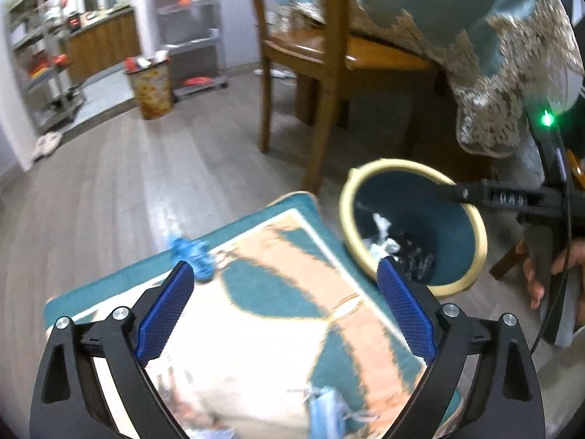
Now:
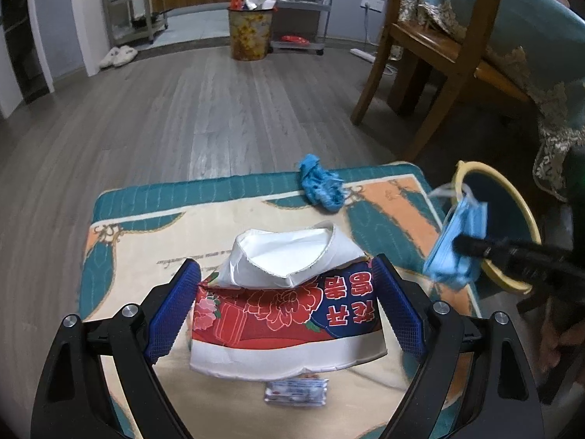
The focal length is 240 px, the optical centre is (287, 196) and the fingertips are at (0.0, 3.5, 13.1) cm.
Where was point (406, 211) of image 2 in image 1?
[287, 255]
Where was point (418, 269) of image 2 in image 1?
[307, 313]
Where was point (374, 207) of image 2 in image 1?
[249, 262]
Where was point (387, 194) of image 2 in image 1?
[263, 243]
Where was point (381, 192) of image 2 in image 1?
[255, 243]
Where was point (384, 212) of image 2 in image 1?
[260, 264]
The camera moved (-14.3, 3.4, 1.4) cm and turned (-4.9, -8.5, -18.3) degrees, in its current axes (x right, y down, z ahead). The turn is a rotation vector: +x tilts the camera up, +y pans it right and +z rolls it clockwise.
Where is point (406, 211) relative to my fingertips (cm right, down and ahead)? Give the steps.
Same point in image 1: (287, 255)
Lens distortion: too large to triangulate
Estimated depth ~ 30.6 cm
Right of the camera ~ 16.8 cm
Down from the camera ~ 2.2 cm
From the fingertips = (right, down, depth) - fingertips = (16.8, 2.2, 30.6) - (0.0, 3.5, 13.1) = (16.8, -1.3, 17.5) cm
Between the fingers? no
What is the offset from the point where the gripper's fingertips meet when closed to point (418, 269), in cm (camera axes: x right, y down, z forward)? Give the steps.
Same point in image 1: (307, 313)
Lens distortion: too large to triangulate
Estimated depth ~ 25.7 cm
Right of the camera ~ 16.4 cm
Down from the camera ~ 9.1 cm
From the fingertips = (right, down, depth) - fingertips = (16.4, 9.1, 25.7) - (0.0, 3.5, 13.1) = (16.4, 5.6, 12.6) cm
Between the fingers? no
